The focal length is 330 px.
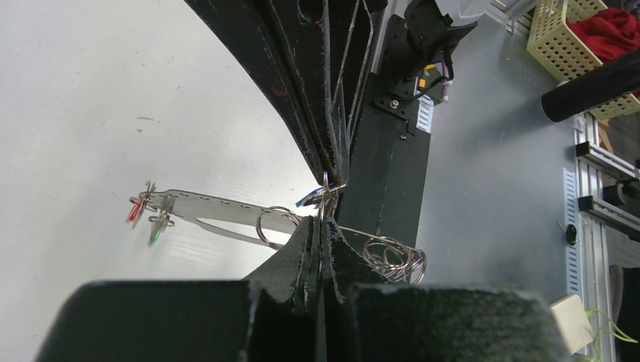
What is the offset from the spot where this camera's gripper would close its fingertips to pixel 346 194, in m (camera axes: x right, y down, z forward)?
(0.031, -0.003, 0.305)

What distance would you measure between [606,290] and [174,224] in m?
0.770

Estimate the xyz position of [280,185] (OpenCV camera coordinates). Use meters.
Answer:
(-0.057, 0.003, 0.419)

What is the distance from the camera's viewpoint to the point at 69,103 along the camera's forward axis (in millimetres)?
351

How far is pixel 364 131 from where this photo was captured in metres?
0.494

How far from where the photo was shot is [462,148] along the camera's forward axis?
22.30 inches

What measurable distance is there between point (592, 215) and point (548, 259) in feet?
0.583

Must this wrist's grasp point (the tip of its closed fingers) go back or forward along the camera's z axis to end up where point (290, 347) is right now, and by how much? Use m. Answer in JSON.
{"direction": "back", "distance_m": 0.094}

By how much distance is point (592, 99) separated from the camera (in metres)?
0.622

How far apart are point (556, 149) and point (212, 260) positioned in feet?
2.286

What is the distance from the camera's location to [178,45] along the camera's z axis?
415 mm

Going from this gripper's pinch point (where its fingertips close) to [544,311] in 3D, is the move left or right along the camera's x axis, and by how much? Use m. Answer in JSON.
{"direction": "right", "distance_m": 0.023}

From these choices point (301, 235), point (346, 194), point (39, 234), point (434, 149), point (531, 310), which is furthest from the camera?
point (434, 149)

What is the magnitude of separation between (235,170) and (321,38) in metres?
0.312

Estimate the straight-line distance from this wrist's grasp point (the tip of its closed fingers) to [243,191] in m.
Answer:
0.268

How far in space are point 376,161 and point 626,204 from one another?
620 mm

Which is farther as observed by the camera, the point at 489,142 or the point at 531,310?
the point at 489,142

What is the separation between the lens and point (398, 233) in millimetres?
469

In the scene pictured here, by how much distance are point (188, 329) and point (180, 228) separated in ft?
1.190

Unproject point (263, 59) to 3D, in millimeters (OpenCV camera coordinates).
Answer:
(-22, -45, 119)

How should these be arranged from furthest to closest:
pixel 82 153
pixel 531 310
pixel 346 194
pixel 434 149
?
pixel 434 149
pixel 346 194
pixel 82 153
pixel 531 310

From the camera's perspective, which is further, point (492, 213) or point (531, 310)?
point (492, 213)

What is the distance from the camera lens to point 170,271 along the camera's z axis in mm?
346

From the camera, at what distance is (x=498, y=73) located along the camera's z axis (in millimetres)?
662

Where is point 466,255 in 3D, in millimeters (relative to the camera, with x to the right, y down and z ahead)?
(221, 113, 509)

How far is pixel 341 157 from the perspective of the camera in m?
0.152

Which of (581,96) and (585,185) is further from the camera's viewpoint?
(585,185)
